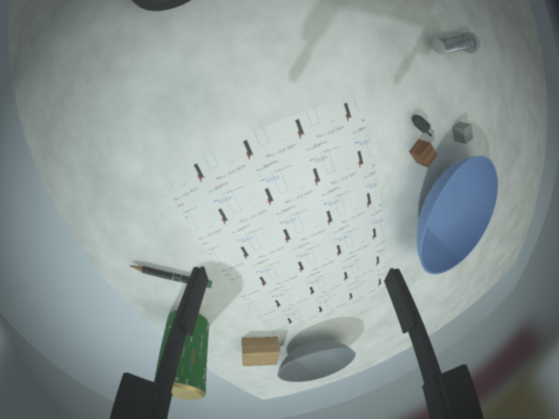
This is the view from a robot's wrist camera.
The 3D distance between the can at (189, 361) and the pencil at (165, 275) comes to 11.1 cm.
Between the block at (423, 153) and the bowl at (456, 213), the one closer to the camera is the block.
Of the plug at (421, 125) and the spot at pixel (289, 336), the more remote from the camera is the spot at pixel (289, 336).
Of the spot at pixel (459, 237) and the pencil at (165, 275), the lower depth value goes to the pencil at (165, 275).
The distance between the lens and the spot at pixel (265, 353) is 29.8 cm.
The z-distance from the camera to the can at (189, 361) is 20.1 cm.
